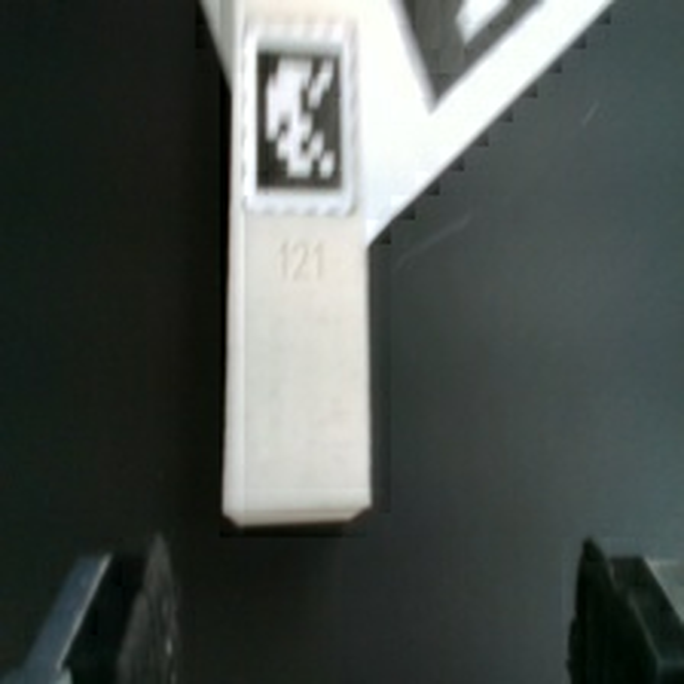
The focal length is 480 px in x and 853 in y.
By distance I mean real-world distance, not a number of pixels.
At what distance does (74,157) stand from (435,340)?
0.363 ft

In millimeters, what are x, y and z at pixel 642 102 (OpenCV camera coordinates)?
(104, -47, 171)

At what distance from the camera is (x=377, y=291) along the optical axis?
146 mm

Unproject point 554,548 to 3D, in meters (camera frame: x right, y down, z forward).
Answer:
(0.059, 0.034, 0.139)

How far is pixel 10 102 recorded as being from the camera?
14.2cm

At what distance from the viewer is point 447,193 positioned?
155 mm

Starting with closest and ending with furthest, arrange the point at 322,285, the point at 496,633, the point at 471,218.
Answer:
the point at 322,285 < the point at 496,633 < the point at 471,218

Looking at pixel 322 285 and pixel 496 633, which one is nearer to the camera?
pixel 322 285

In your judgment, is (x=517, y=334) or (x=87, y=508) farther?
(x=517, y=334)

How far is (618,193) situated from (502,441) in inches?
2.62

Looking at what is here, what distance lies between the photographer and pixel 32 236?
0.448ft

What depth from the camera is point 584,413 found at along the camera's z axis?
0.147 meters

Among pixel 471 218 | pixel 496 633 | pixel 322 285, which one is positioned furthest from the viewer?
pixel 471 218

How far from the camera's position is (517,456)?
14.2 cm

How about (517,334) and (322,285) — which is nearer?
(322,285)

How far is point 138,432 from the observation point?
0.429 feet

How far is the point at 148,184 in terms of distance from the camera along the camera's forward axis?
143 mm

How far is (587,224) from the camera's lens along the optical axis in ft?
0.523

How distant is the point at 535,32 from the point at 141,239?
0.447 ft

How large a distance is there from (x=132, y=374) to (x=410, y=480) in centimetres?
7.9

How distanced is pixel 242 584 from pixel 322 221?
0.189 ft

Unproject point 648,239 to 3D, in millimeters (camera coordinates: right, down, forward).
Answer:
(101, -18, 161)

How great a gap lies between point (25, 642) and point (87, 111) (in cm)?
8.4
